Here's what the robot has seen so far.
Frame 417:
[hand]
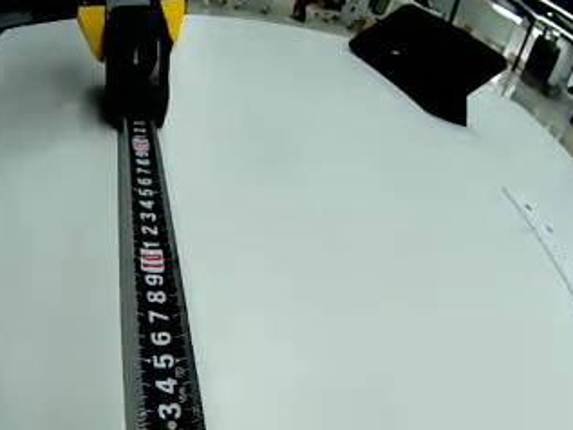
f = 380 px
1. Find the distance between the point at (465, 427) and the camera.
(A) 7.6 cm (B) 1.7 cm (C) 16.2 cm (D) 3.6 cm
(C)
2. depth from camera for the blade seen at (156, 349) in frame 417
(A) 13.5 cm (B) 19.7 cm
(A)
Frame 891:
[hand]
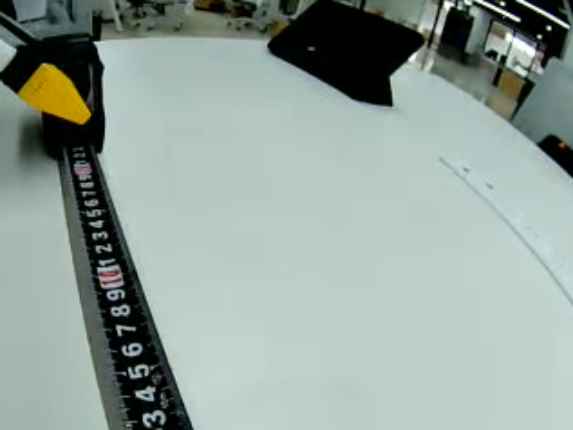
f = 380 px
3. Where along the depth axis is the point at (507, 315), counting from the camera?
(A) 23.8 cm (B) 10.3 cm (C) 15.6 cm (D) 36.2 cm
(A)
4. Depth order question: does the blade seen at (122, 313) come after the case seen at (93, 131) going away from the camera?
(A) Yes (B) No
(B)
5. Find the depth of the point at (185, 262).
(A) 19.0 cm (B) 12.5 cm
(A)
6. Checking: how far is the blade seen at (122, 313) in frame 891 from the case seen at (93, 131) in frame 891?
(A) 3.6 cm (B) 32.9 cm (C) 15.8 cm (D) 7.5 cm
(C)
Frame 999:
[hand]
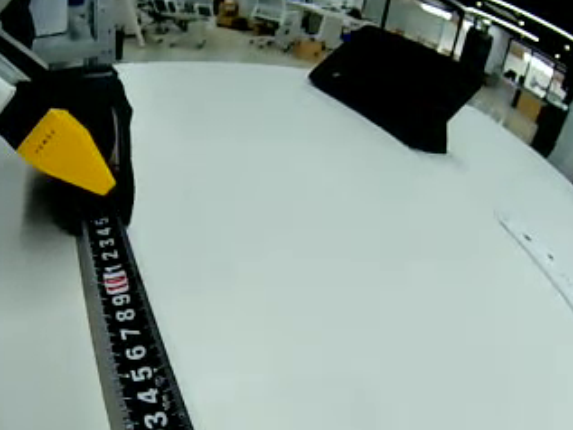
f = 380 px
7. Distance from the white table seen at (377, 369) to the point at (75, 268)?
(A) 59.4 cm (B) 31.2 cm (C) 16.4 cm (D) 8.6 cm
(C)
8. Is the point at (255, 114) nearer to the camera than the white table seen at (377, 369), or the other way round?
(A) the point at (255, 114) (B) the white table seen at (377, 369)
(B)
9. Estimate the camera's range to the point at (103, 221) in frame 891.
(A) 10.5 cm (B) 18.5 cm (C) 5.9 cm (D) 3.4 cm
(B)
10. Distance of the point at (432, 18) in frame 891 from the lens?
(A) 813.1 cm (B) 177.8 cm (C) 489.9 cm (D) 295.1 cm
(C)
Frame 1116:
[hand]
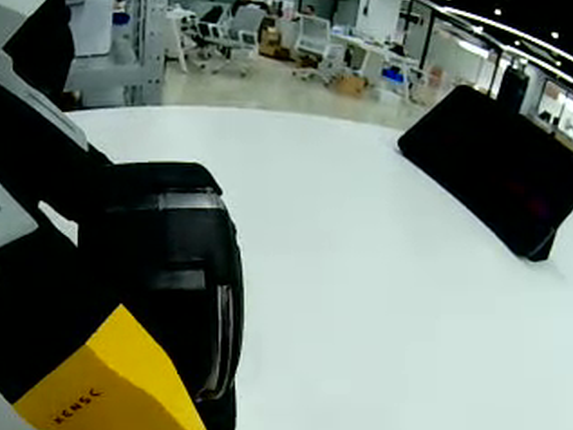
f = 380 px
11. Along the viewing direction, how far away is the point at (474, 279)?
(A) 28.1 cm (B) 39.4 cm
(A)
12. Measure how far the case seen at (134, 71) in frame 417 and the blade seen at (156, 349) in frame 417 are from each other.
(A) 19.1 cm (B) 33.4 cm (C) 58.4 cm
(A)
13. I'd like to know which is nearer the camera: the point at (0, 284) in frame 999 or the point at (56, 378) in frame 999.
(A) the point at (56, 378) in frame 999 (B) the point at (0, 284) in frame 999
(A)
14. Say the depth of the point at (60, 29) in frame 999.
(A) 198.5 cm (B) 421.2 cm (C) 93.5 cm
(C)
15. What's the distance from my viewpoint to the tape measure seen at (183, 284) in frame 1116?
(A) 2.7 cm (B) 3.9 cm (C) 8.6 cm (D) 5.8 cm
(C)
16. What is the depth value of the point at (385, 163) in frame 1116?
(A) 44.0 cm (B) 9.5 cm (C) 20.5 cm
(A)
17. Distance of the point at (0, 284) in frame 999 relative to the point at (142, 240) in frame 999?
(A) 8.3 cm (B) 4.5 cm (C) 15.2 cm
(A)
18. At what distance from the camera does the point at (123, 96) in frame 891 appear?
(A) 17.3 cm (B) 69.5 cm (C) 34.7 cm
(C)
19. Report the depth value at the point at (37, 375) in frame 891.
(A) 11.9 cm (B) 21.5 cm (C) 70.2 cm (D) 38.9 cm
(A)
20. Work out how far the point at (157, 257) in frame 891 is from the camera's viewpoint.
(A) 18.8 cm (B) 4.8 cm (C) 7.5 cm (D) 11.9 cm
(A)
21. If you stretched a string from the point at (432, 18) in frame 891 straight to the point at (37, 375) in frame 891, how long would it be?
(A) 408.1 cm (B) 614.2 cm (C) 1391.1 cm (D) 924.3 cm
(B)
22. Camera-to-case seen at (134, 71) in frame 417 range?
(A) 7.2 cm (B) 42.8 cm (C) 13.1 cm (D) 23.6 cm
(D)
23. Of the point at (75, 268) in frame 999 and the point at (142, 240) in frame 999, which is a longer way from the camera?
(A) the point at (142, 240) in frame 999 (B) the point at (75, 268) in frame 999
(A)
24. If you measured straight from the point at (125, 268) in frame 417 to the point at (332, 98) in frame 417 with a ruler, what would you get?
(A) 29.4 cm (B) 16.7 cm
(A)
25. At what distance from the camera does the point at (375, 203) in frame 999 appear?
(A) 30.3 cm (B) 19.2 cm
(A)
